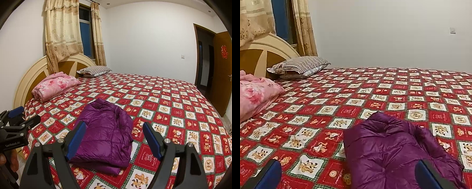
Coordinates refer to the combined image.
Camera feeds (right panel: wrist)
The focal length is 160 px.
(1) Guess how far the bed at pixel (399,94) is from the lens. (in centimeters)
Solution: 87.4
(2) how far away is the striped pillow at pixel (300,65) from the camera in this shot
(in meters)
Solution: 1.394
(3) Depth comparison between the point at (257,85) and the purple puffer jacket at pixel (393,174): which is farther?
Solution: point at (257,85)
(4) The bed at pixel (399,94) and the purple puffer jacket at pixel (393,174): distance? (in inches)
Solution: 25.2
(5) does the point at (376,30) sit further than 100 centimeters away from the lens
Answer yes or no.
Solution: yes
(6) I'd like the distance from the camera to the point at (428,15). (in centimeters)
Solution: 201.5
